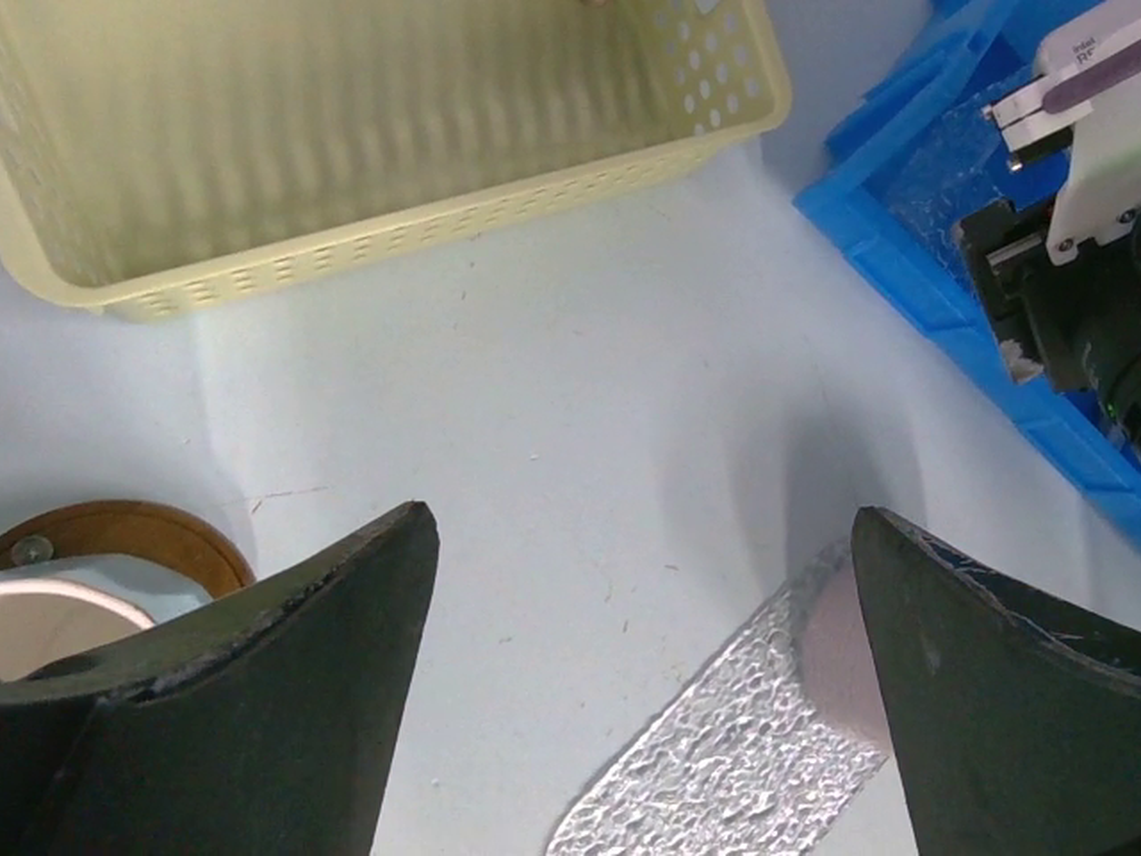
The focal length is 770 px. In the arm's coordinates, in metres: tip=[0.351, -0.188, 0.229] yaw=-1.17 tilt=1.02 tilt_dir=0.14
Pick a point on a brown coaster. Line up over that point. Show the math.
Brown coaster: at (143, 530)
Going straight down, the gripper lands at: (464, 513)
Offset right in the picture ≈ -0.121 m
Offset up in the picture ≈ -0.006 m
Picture right, in the arm's axes = (cos(yaw), sin(yaw)) = (cos(-1.17), sin(-1.17)) = (0.390, -0.921)
Picture up, in the arm's axes = (-sin(yaw), cos(yaw)) = (0.921, 0.390)
Move = offset right × picture right + offset up × picture up = -0.121 × (0.390, -0.921) + (-0.006) × (0.921, 0.390) = (-0.053, 0.109) m
New position = tip + move = (0.351, -0.188) + (-0.053, 0.109) = (0.298, -0.079) m
Length of the move = √((-0.053)² + 0.109²) = 0.121 m
Lined up to begin with (within 0.02 m)? 0.121 ≥ 0.02, so no
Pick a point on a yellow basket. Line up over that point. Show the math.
Yellow basket: at (218, 150)
Going straight down, the gripper lands at: (464, 513)
Offset right in the picture ≈ -0.106 m
Offset up in the picture ≈ 0.151 m
Picture right, in the arm's axes = (cos(yaw), sin(yaw)) = (cos(-1.17), sin(-1.17)) = (0.390, -0.921)
Picture up, in the arm's axes = (-sin(yaw), cos(yaw)) = (0.921, 0.390)
Move = offset right × picture right + offset up × picture up = -0.106 × (0.390, -0.921) + 0.151 × (0.921, 0.390) = (0.098, 0.157) m
New position = tip + move = (0.351, -0.188) + (0.098, 0.157) = (0.449, -0.031) m
Length of the move = √(0.098² + 0.157²) = 0.185 m
Lined up to begin with (within 0.02 m)? 0.185 ≥ 0.02, so no
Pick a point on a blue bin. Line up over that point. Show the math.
Blue bin: at (963, 63)
Going straight down, the gripper lands at: (464, 513)
Offset right in the picture ≈ 0.197 m
Offset up in the picture ≈ 0.198 m
Picture right, in the arm's axes = (cos(yaw), sin(yaw)) = (cos(-1.17), sin(-1.17)) = (0.390, -0.921)
Picture up, in the arm's axes = (-sin(yaw), cos(yaw)) = (0.921, 0.390)
Move = offset right × picture right + offset up × picture up = 0.197 × (0.390, -0.921) + 0.198 × (0.921, 0.390) = (0.259, -0.104) m
New position = tip + move = (0.351, -0.188) + (0.259, -0.104) = (0.610, -0.292) m
Length of the move = √(0.259² + (-0.104)²) = 0.279 m
Lined up to begin with (within 0.02 m)? 0.279 ≥ 0.02, so no
